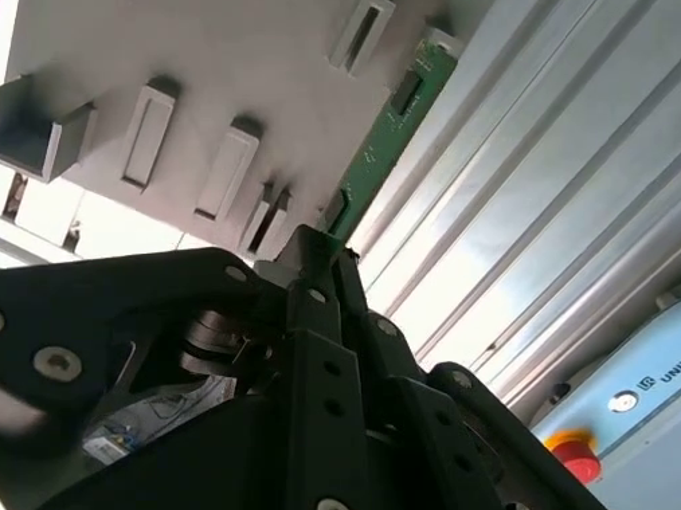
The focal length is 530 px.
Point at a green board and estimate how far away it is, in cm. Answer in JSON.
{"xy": [376, 141], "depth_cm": 16.3}
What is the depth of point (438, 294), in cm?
34.4
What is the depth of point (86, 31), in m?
0.263
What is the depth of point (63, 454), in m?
0.074
